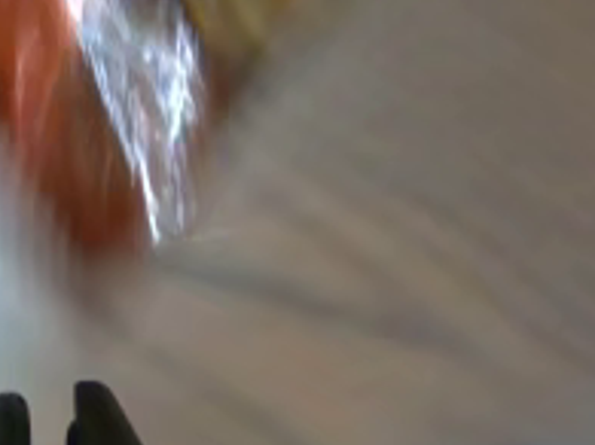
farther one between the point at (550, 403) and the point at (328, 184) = the point at (550, 403)
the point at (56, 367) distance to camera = 28.4 cm
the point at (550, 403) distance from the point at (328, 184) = 8.5 cm
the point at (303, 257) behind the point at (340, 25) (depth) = 4.5 cm
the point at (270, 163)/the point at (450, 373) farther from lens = the point at (450, 373)
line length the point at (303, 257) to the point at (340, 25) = 6.5 cm
